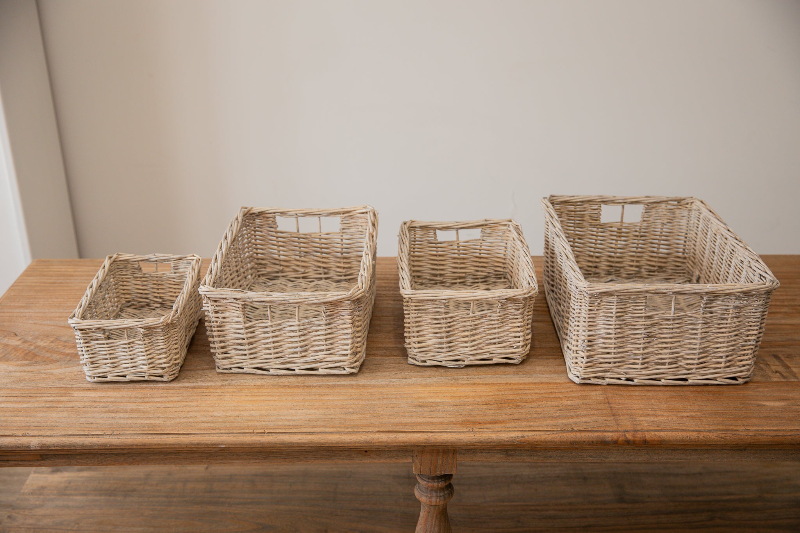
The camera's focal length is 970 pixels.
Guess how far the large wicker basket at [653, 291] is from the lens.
~146 centimeters.
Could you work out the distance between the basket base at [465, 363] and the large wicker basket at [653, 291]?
~32 centimeters.
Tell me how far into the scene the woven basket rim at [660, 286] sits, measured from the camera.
~145 centimeters.
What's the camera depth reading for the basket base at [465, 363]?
~158 centimeters.
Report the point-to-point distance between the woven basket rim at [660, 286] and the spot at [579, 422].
~24 centimeters.
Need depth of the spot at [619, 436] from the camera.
~144 centimeters.
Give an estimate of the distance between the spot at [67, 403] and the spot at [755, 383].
~110 centimeters.
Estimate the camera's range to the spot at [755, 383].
~156 centimeters.
